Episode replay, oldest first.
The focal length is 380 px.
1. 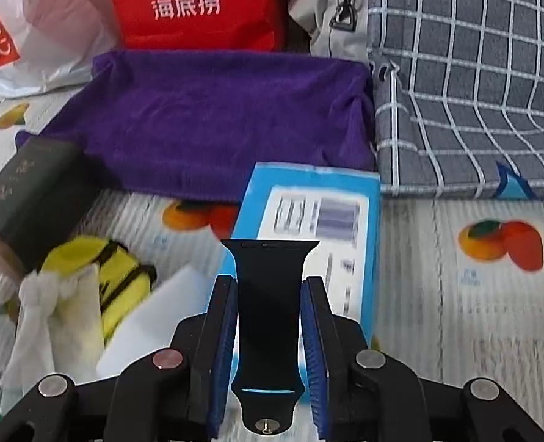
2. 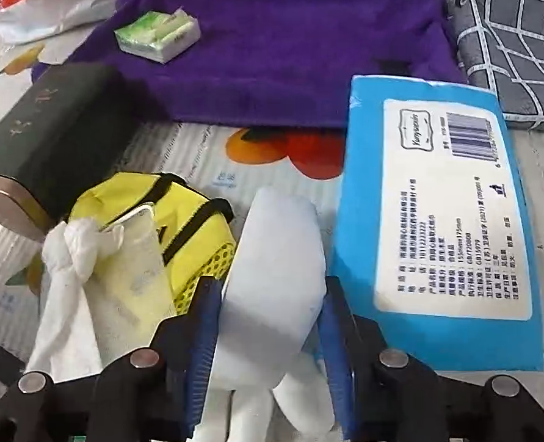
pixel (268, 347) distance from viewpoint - 4.7 inches
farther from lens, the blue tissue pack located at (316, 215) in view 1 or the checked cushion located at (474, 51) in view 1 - the checked cushion
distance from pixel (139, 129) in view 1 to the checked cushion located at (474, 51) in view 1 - 14.9 inches
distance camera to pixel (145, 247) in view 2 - 6.6 inches
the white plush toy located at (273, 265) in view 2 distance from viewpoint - 4.8 inches
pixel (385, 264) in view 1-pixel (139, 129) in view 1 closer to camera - pixel (385, 264) in view 1
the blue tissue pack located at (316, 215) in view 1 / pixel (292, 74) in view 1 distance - 10.0 inches
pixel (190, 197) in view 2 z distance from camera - 8.0 inches
